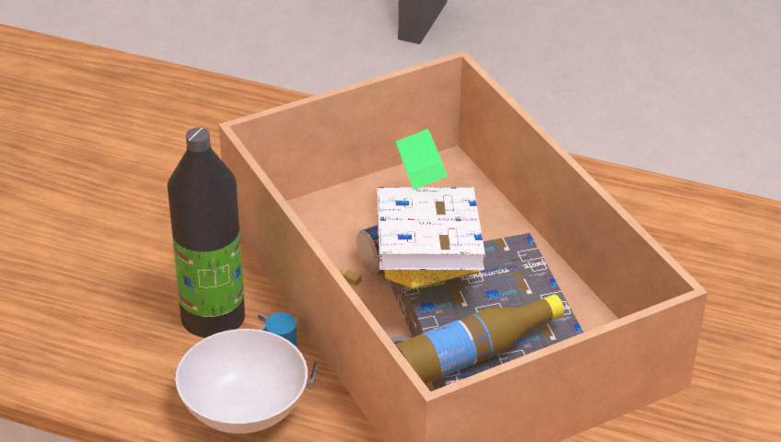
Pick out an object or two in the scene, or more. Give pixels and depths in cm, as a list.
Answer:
- bowl [241,379]: 207.8 cm
- bottle [206,239]: 203.2 cm

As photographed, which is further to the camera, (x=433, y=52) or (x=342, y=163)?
(x=433, y=52)

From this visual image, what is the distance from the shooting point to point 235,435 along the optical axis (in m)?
2.012

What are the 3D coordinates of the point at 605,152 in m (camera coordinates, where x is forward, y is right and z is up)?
(3.983, 0.539, 0.172)

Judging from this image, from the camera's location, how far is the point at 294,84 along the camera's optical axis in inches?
165.12

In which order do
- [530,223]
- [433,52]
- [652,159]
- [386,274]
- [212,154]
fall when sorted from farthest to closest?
[433,52], [652,159], [530,223], [386,274], [212,154]

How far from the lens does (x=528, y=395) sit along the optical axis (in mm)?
1918

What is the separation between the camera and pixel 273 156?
90.50 inches

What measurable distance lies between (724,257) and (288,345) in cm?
66.1

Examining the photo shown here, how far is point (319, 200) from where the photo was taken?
2.366 metres

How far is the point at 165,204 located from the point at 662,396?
2.592ft

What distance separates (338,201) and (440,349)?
0.454 metres

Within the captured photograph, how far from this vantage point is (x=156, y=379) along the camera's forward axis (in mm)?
2085

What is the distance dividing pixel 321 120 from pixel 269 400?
45.7 centimetres

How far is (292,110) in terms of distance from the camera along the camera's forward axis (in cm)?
226.6

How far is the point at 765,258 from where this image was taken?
7.485 ft

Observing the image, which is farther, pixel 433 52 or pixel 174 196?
pixel 433 52

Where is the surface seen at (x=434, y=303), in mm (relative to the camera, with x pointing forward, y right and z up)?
(2118, 58, -110)
